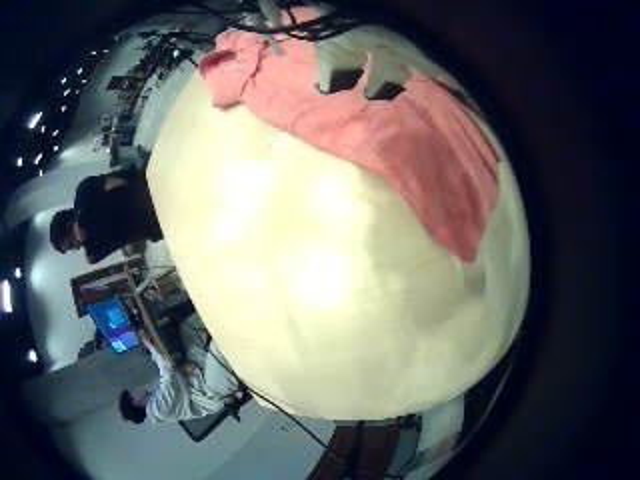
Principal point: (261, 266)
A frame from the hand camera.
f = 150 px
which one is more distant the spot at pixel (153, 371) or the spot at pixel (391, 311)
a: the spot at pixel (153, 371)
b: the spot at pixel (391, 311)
a
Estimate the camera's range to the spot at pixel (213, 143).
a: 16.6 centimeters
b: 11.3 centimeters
a
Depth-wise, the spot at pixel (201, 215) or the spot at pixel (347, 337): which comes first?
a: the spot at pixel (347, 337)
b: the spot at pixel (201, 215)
a
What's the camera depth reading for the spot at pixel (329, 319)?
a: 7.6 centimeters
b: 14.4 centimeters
b
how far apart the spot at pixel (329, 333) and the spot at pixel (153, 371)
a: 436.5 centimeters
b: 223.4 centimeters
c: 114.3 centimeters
b
